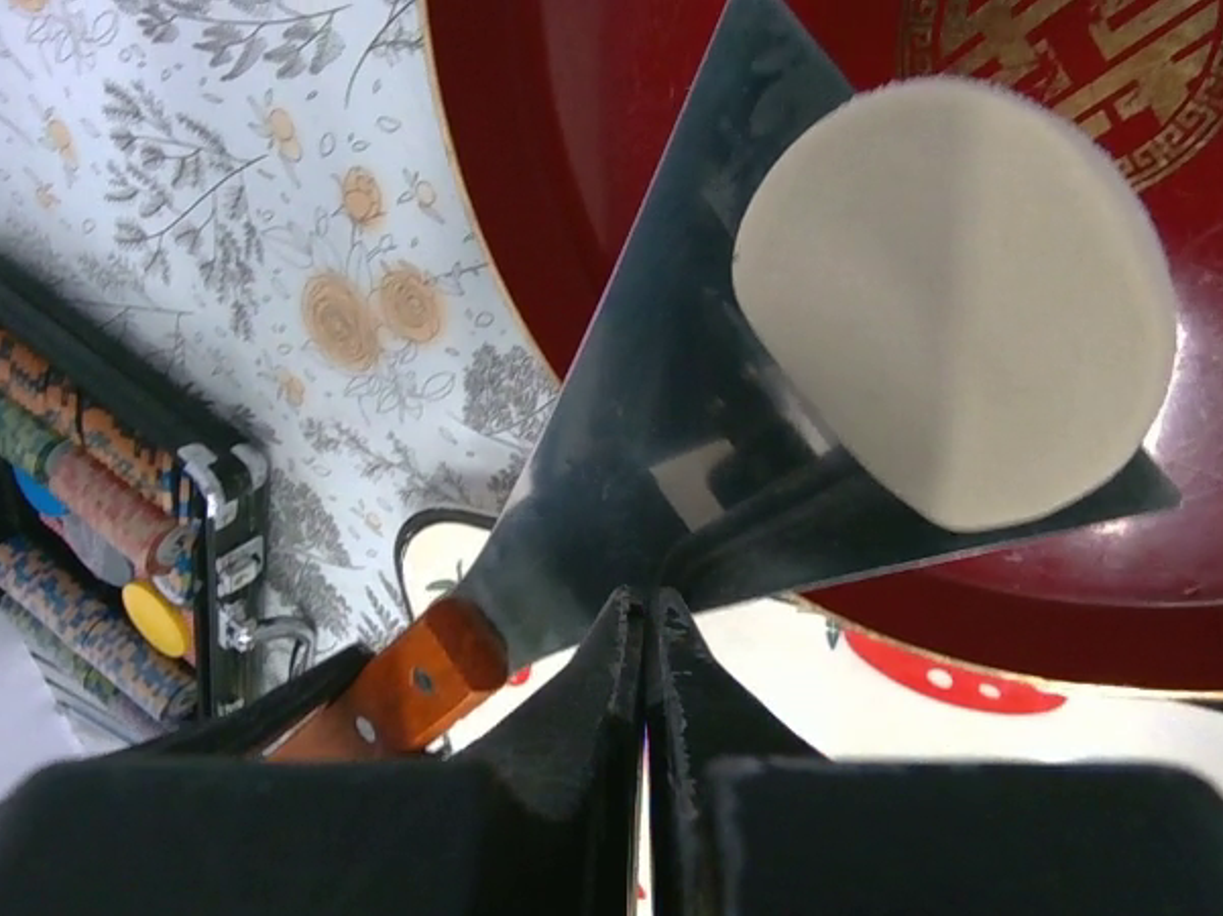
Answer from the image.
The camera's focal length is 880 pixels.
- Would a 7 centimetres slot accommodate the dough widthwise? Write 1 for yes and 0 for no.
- 1
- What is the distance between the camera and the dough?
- around 9.7 centimetres
